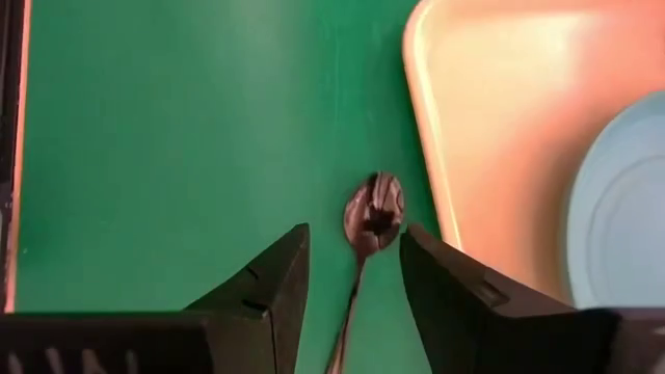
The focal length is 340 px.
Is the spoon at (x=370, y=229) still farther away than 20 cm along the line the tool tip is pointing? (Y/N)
N
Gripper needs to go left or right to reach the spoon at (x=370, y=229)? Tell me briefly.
Right, I think.
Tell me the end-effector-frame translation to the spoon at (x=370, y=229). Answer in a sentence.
You'd move 1.5 cm right, 4.8 cm down and 10.0 cm forward.
